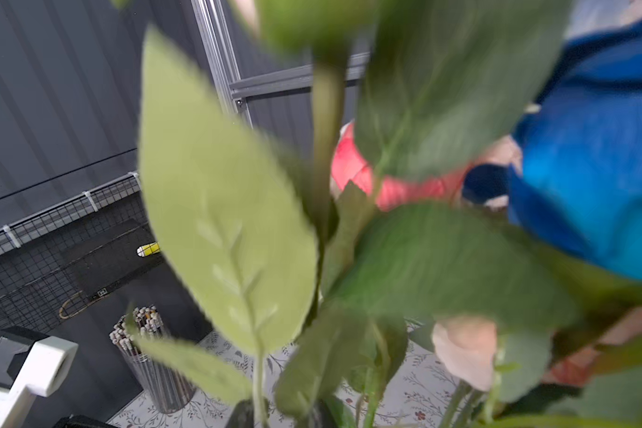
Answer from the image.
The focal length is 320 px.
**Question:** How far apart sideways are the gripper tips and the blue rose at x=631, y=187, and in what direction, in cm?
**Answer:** Right 5.8 centimetres

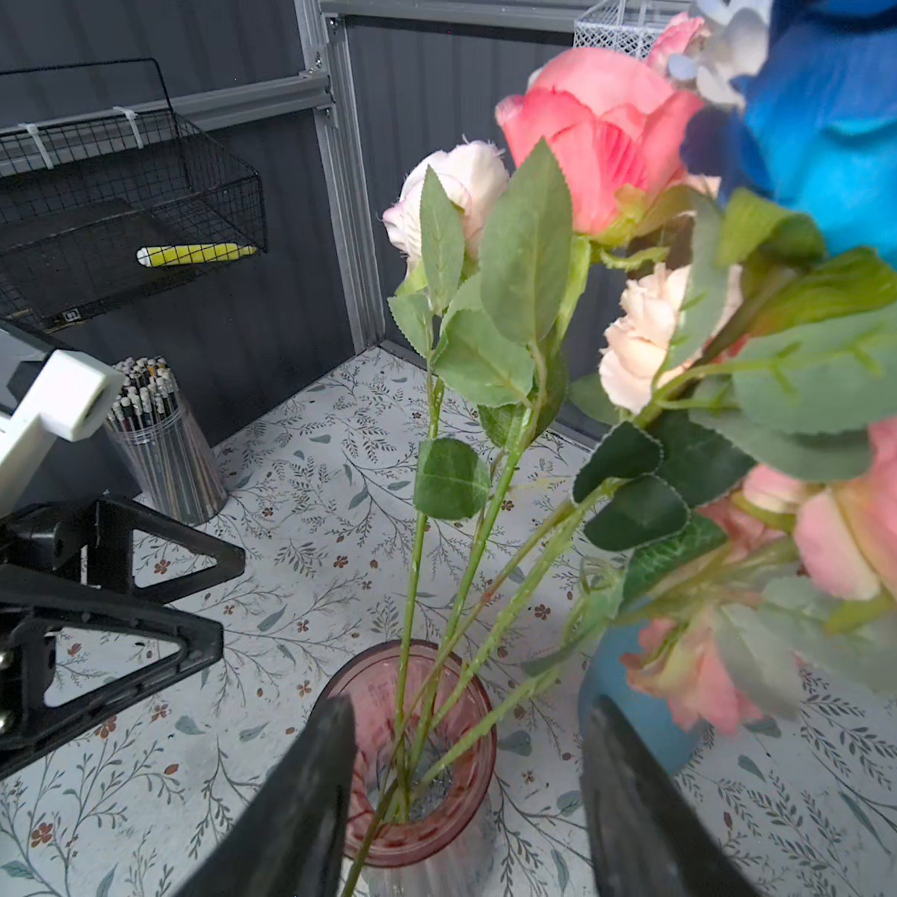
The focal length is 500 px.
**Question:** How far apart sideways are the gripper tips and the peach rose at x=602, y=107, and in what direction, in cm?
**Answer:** Right 4.5 centimetres

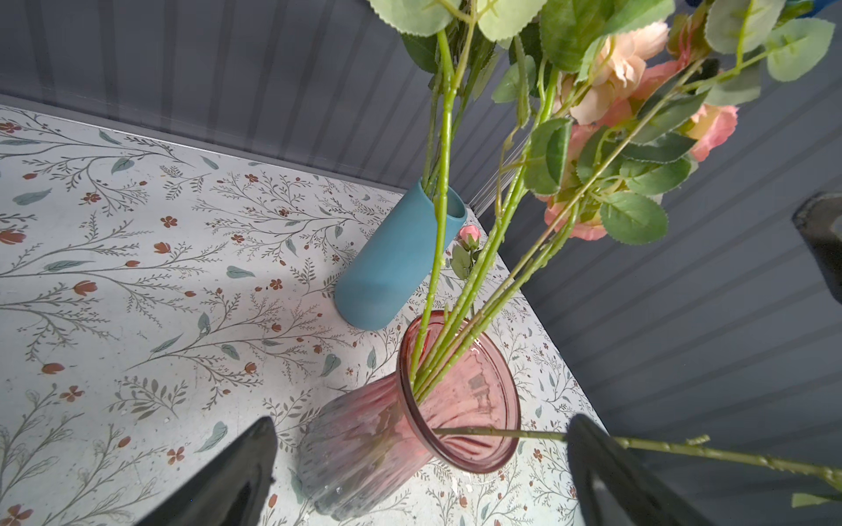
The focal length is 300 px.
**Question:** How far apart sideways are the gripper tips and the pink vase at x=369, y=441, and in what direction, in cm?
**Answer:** Left 3.9 centimetres

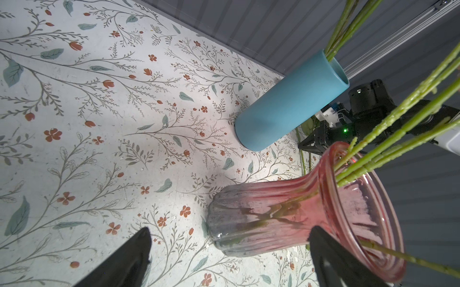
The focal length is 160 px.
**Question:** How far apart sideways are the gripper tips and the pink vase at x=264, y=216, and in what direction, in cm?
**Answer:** Right 3.9 centimetres

